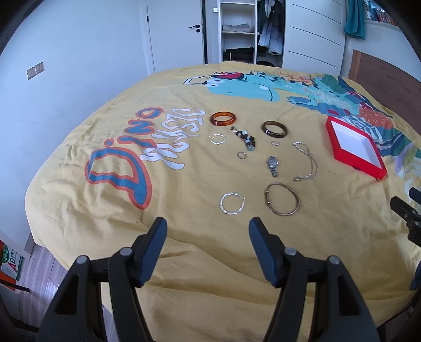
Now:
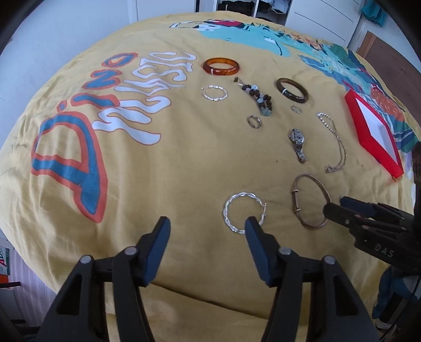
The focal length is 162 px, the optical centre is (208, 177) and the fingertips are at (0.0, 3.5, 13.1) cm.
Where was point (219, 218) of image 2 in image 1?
[217, 206]
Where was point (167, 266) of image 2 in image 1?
[186, 229]
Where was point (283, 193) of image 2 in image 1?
[258, 193]
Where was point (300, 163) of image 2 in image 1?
[273, 177]
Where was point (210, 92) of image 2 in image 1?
[214, 138]
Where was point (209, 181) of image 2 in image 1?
[212, 188]
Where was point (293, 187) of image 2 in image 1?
[266, 190]
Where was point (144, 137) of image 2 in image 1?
[174, 165]
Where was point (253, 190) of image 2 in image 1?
[238, 191]
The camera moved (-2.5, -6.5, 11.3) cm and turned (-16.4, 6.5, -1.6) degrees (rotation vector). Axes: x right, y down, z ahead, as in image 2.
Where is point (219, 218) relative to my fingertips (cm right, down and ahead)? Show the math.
Same point in image 1: (217, 206)
Lens distortion: small
Without the rotation = (217, 206) rotated by (16.4, -6.5, 1.6) degrees = (198, 159)
Disparity in y = 159 − 218 = -59 px
Pixels from centre = 159 − 177 = -18 px
Depth = (focal length × move down − pixels from centre × move ahead) / disparity = (162 × (-6.5) − (-18) × 11.3) / (-59) = (-1053 − (-203.4)) / (-59) = -849.6 / (-59) = 14.4 cm
Right of the camera = (x − centre x) × depth / focal length = (219 − 208) × 14.4 / 162 = 1.0 cm
Down from the camera = (y − centre y) × depth / focal length = (218 − 177) × 14.4 / 162 = 3.6 cm
Offset = (right, down, depth) − fingertips = (1.0, 3.6, 14.4) − (0.0, 3.5, 13.1) = (1.0, 0.1, 1.3) cm
Between the fingers? maybe
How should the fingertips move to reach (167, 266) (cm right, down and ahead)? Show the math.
Same point in image 1: (186, 229)
Lens distortion: too large to triangulate
Estimated depth ≈ 11.7 cm
Right of the camera ≈ -3.4 cm
Down from the camera ≈ 7.4 cm
Offset = (right, down, depth) − fingertips = (-3.4, 7.4, 11.7) − (0.0, 3.5, 13.1) = (-3.4, 3.9, -1.4) cm
Between the fingers? no
